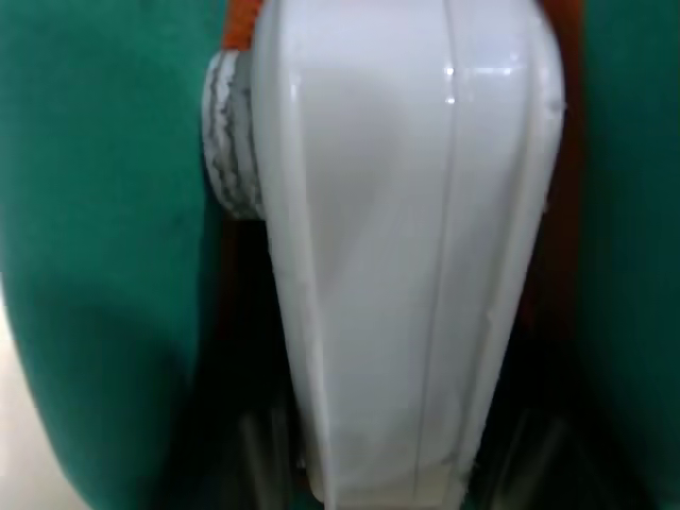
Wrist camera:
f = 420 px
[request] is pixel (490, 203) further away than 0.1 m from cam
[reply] no
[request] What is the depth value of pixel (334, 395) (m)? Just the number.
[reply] 0.059
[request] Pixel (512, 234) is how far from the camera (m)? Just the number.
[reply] 0.052
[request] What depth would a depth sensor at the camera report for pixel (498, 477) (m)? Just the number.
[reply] 0.061
